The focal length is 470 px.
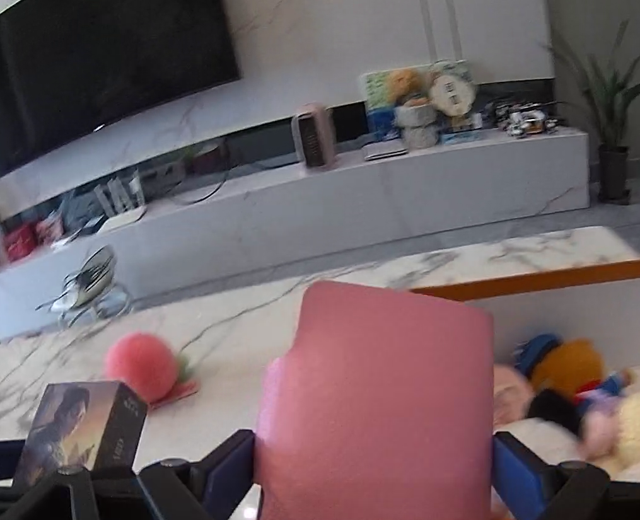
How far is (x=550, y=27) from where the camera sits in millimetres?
1587

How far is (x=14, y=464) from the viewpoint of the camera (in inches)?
6.75

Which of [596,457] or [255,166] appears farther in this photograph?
[255,166]

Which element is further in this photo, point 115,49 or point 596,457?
point 115,49

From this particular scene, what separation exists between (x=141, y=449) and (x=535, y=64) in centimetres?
187.6

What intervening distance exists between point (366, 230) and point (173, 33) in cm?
103.9

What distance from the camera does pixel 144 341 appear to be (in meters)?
0.48

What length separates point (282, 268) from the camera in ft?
5.68

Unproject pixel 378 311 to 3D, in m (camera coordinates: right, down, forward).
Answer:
(0.017, 0.015, 0.137)

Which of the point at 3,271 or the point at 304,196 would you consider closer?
the point at 304,196

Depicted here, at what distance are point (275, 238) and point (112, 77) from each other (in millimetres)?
920

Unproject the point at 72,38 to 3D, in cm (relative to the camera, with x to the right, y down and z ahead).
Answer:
(-98.6, -89.8, 152.6)

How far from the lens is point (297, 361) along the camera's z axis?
0.13m

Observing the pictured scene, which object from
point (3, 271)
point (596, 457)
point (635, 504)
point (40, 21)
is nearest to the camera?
point (635, 504)

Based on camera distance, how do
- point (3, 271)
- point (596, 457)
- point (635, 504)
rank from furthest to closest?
point (3, 271), point (596, 457), point (635, 504)

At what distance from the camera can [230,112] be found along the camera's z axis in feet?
5.84

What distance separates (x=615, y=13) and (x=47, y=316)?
2775 millimetres

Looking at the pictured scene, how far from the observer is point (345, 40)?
1656mm

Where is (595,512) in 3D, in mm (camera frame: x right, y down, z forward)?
(51, 46, 67)

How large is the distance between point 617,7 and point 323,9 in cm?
122.6

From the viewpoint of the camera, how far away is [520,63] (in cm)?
165.2

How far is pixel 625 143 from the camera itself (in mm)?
1761

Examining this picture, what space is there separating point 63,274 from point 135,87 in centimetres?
80.7
